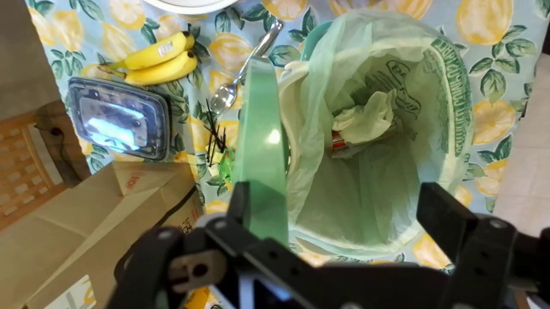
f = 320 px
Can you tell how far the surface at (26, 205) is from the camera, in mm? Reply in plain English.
From the lens, the surface at (26, 205) is about 1126 mm away.
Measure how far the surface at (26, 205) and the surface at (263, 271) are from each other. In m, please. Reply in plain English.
Between the surface at (26, 205) and the surface at (263, 271), the distance is 1.375 m.
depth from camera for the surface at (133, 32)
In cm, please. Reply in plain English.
The surface at (133, 32) is at a depth of 59.3 cm.
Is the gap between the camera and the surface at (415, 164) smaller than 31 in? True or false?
True
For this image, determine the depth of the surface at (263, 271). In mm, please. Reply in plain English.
The surface at (263, 271) is at a depth of 86 mm.
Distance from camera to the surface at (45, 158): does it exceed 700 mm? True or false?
True
